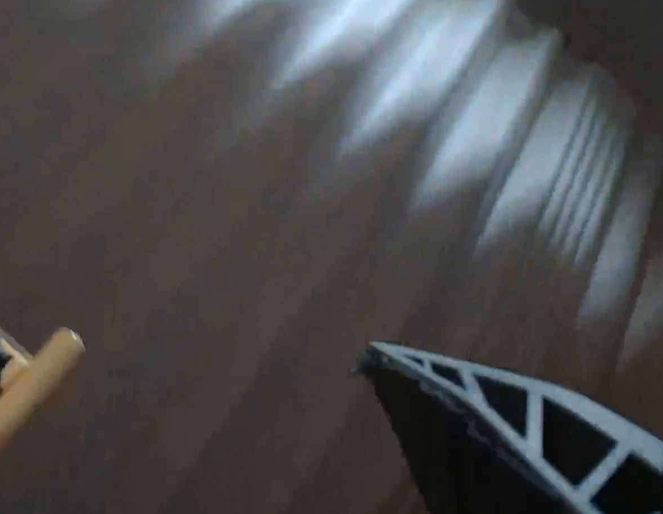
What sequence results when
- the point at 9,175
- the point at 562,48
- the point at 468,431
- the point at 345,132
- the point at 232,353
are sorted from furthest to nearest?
the point at 562,48
the point at 345,132
the point at 232,353
the point at 9,175
the point at 468,431

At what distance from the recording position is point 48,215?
0.99 m

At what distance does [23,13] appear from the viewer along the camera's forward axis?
3.408 ft

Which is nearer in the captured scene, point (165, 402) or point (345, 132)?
point (165, 402)

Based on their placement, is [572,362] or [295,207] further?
[572,362]

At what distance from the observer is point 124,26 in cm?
116.6

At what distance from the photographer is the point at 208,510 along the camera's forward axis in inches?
40.90

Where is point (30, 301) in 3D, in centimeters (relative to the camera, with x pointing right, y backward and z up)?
(-55.2, -94.2, -9.7)

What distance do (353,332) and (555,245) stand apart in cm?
74.3

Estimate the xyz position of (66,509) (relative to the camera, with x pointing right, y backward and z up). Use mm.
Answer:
(-452, -910, -465)

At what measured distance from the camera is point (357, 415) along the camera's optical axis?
4.062ft

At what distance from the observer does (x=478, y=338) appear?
145.2 centimetres

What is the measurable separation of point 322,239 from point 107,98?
0.59m

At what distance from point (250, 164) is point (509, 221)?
76.8 centimetres

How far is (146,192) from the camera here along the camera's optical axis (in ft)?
3.64

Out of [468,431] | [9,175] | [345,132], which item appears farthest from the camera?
[345,132]

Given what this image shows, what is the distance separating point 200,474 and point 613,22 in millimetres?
2266

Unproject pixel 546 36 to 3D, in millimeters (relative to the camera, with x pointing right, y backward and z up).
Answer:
(765, -1929, 746)

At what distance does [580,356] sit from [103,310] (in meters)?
1.35

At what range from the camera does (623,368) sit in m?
1.78

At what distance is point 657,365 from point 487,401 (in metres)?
1.90

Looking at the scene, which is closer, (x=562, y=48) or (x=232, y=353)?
(x=232, y=353)

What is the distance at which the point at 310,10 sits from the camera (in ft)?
4.83
